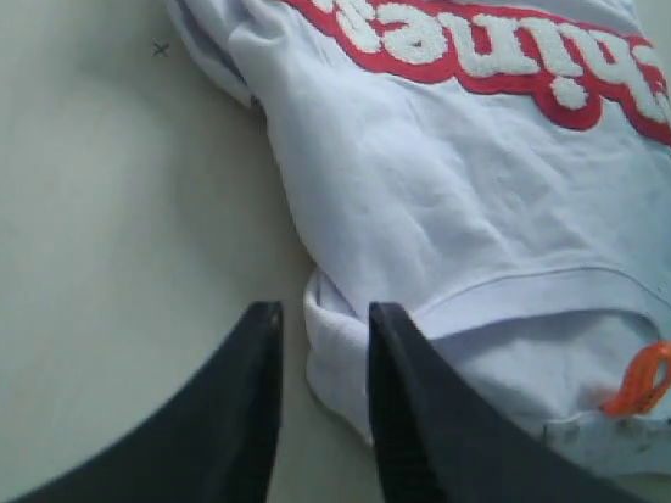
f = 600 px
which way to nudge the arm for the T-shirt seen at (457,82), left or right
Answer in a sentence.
In the photo, the T-shirt seen at (457,82) is found to the right of the gripper.
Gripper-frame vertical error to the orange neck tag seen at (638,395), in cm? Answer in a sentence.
In gripper coordinates, the vertical correction needed to align with the orange neck tag seen at (638,395) is 7.6 centimetres down.
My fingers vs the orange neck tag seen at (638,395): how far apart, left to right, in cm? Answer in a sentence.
To be in line with the orange neck tag seen at (638,395), the fingertips should slide 11.2 centimetres to the right.
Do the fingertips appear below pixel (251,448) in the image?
No.
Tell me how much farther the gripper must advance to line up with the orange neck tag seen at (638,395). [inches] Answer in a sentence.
The gripper's remaining advance to be level with the orange neck tag seen at (638,395) is 3.1 inches.
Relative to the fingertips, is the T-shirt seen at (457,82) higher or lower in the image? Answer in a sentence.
The T-shirt seen at (457,82) is higher in the image.
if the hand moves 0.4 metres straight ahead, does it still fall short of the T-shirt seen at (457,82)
No
